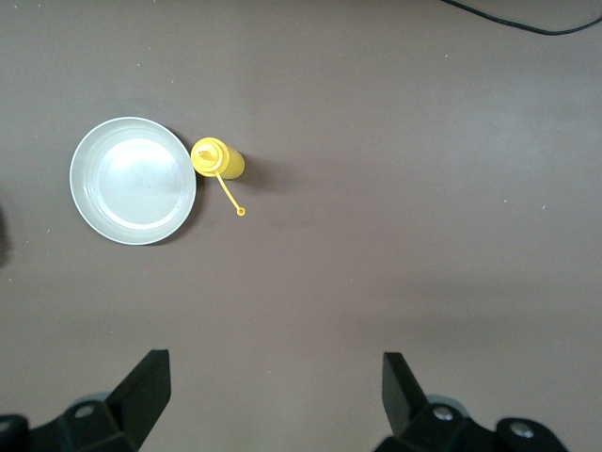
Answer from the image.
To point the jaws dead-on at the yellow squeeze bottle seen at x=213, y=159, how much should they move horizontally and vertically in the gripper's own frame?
Left: 3.7 inches, then up: 4.3 inches

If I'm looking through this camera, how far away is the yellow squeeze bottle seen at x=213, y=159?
17.4 inches

